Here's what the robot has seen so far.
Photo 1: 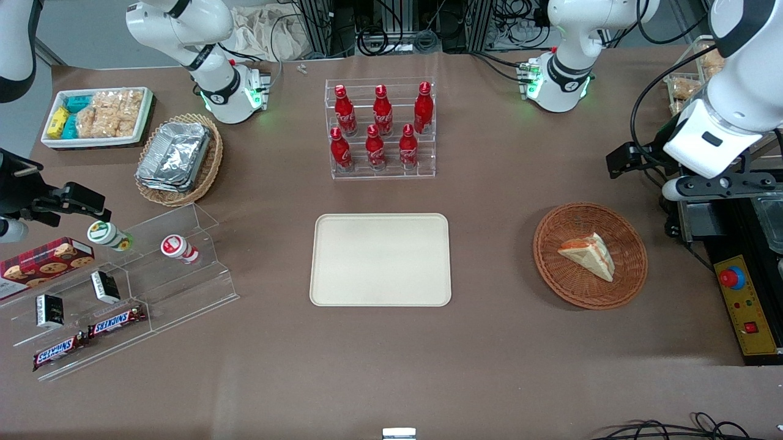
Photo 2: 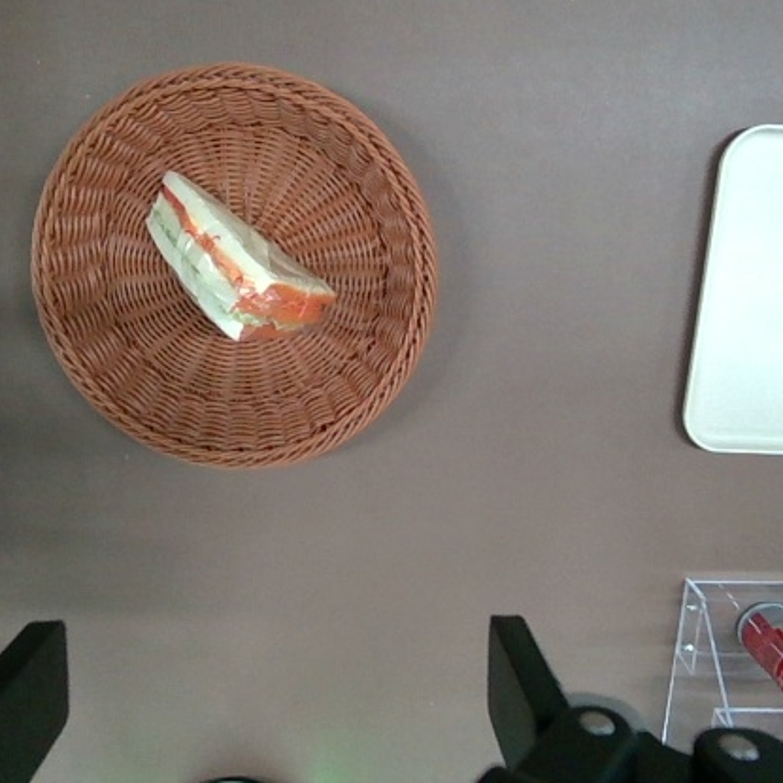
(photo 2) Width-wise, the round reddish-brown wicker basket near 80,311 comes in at 29.3 centimetres.
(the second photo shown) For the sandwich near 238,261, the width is 6.3 centimetres.
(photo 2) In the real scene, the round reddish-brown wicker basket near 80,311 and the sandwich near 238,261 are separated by 16.1 centimetres, point to point.
